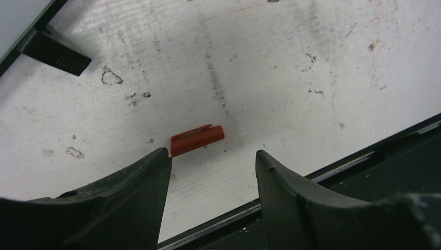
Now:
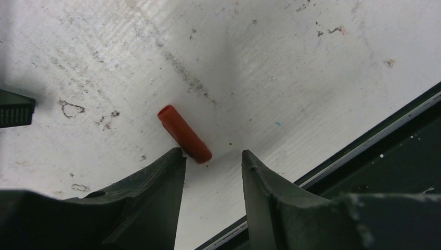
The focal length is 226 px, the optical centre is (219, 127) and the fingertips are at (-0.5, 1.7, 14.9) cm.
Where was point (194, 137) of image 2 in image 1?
[202, 136]
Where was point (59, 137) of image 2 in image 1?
[84, 97]
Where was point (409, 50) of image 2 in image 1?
[353, 121]
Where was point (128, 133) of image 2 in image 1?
[148, 115]
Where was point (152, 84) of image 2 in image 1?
[188, 82]
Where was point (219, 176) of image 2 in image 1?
[204, 176]
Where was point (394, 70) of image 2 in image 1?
[343, 131]
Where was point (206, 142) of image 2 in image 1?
[207, 144]
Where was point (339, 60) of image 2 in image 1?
[315, 112]
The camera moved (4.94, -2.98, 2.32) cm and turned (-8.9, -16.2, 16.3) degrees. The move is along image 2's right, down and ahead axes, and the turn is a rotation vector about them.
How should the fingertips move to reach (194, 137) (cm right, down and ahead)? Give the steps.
Same point in image 1: (202, 136)
Lens distortion: small
Corrected for the turn = (202, 136) rotated by (8.9, 16.2, -16.3) degrees = (264, 96)
Parallax in x = 264 − 194 = 70 px
Pixels from centre = 264 − 219 = 45 px
Depth = (focal length × move right − pixels from centre × move ahead) / parallax = (226 × 4.94 − 45 × 2.32) / 70 = (1116.44 − 104.4) / 70 = 1012.04 / 70 = 14.5 cm
Right of the camera = (x − centre x) × depth / focal length = (194 − 219) × 14.5 / 226 = -1.6 cm
Down from the camera = (y − centre y) × depth / focal length = (137 − 127) × 14.5 / 226 = 0.6 cm
Offset = (right, down, depth) − fingertips = (-1.6, 0.6, 14.5) − (-0.5, 1.7, 14.9) = (-1.1, -1.1, -0.4) cm
Between the fingers? maybe
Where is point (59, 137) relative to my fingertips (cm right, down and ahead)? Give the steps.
Same point in image 1: (84, 97)
Lens distortion: small
Corrected for the turn = (84, 97) rotated by (8.9, 16.2, -16.3) degrees = (150, 94)
Parallax in x = 150 − 59 = 91 px
Pixels from centre = 150 − 219 = -69 px
Depth = (focal length × move right − pixels from centre × move ahead) / parallax = (226 × 4.94 − (-69) × 2.32) / 91 = (1116.44 − (-160.08)) / 91 = 1276.52 / 91 = 14.0 cm
Right of the camera = (x − centre x) × depth / focal length = (59 − 219) × 14.0 / 226 = -9.9 cm
Down from the camera = (y − centre y) × depth / focal length = (137 − 127) × 14.0 / 226 = 0.6 cm
Offset = (right, down, depth) − fingertips = (-9.9, 0.6, 14.0) − (-0.5, 1.7, 14.9) = (-9.4, -1.1, -0.9) cm
Between the fingers? no
